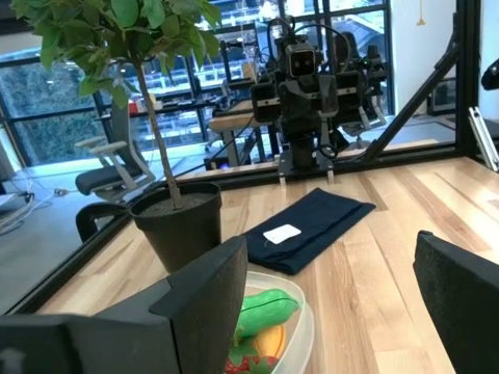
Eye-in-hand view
Q: sideways offset the plant seen at (x=102, y=34) vs gripper
[centimetres] Round it. Leave out the unit. Count right as positive.
A: -22
Q: Guess how far the plant seen at (x=102, y=34) is from the lens. [centimetres] Round it. Leave out the unit.
A: 36
Q: From what the wrist cam shows, up or down to be dead-on the plant seen at (x=102, y=34)?
A: up
